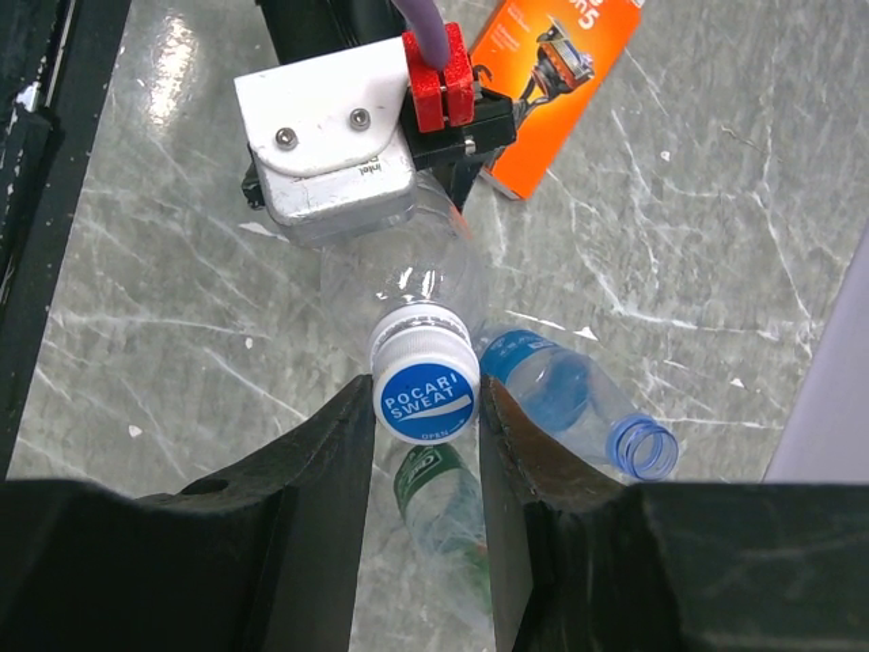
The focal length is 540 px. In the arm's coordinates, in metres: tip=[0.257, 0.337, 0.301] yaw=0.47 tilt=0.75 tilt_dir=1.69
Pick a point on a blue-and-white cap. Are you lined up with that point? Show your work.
Blue-and-white cap: at (424, 390)
Going straight down, the gripper lands at: (425, 389)
Error right in the picture ≈ -0.003 m
Error up in the picture ≈ 0.003 m
Picture right, in the arm's axes = (cos(yaw), sin(yaw)) = (cos(0.47), sin(0.47)) = (0.892, 0.453)
Picture up, in the arm's axes = (-sin(yaw), cos(yaw)) = (-0.453, 0.892)
Move = error right × picture right + error up × picture up = -0.003 × (0.892, 0.453) + 0.003 × (-0.453, 0.892) = (-0.004, 0.001) m
Goal = tip + move = (0.257, 0.337) + (-0.004, 0.001) = (0.253, 0.338) m
Distance to move = √((-0.004)² + 0.001²) = 0.004 m
Lined up (within 0.02 m)? 0.004 < 0.02, so yes
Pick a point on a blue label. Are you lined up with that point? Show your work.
Blue label: at (557, 389)
Going straight down, the gripper lands at: (425, 389)
Error right in the picture ≈ 0.120 m
Error up in the picture ≈ -0.055 m
Picture right, in the arm's axes = (cos(yaw), sin(yaw)) = (cos(0.47), sin(0.47)) = (0.892, 0.453)
Picture up, in the arm's axes = (-sin(yaw), cos(yaw)) = (-0.453, 0.892)
Move = error right × picture right + error up × picture up = 0.120 × (0.892, 0.453) + (-0.055) × (-0.453, 0.892) = (0.132, 0.005) m
Goal = tip + move = (0.257, 0.337) + (0.132, 0.005) = (0.389, 0.342) m
Distance to move = √(0.132² + 0.005²) = 0.132 m
Lined up (within 0.02 m)? 0.132 ≥ 0.02, so no
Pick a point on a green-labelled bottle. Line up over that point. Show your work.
Green-labelled bottle: at (441, 511)
Going straight down, the gripper lands at: (425, 389)
Error right in the picture ≈ 0.058 m
Error up in the picture ≈ -0.147 m
Picture right, in the arm's axes = (cos(yaw), sin(yaw)) = (cos(0.47), sin(0.47)) = (0.892, 0.453)
Picture up, in the arm's axes = (-sin(yaw), cos(yaw)) = (-0.453, 0.892)
Move = error right × picture right + error up × picture up = 0.058 × (0.892, 0.453) + (-0.147) × (-0.453, 0.892) = (0.118, -0.105) m
Goal = tip + move = (0.257, 0.337) + (0.118, -0.105) = (0.375, 0.232) m
Distance to move = √(0.118² + (-0.105)²) = 0.158 m
Already lined up (within 0.02 m)? 0.158 ≥ 0.02, so no
